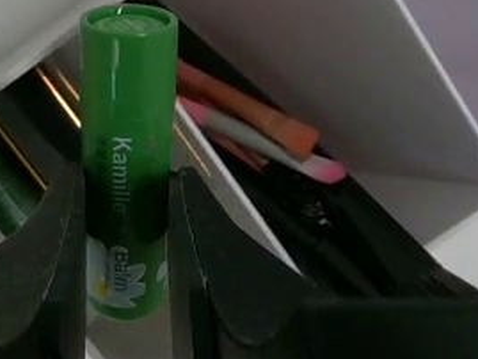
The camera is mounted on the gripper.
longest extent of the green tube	6.5 centimeters
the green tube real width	1.7 centimeters
